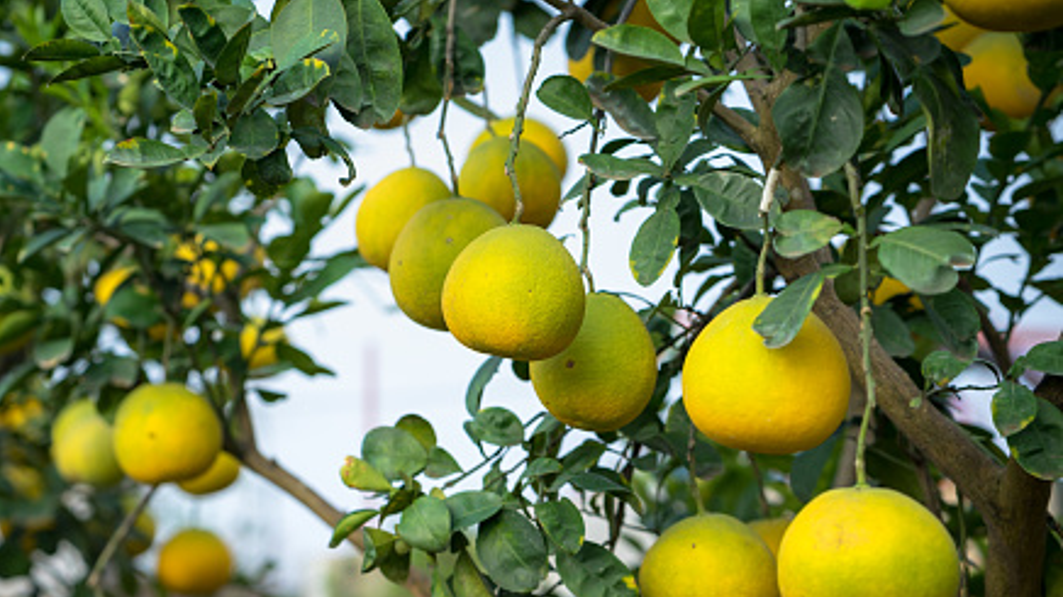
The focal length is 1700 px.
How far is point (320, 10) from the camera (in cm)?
138.1
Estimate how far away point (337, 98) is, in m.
1.41
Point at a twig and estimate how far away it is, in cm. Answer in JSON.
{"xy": [525, 108], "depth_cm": 140.9}
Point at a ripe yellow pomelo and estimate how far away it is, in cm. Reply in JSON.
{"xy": [866, 568], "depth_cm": 125.6}
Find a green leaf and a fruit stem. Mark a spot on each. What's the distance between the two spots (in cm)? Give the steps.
Green leaf: pixel (820, 115), depth ≈ 134.0 cm
Fruit stem: pixel (864, 320), depth ≈ 131.5 cm
Gap in the image plane ≈ 16.4 cm
Depth gap = 134.0 - 131.5 = 2.5 cm
Total distance = √(gap in the image plane² + depth gap²) = √(16.4² + 2.5²) = 16.6 cm
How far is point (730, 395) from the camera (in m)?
1.34
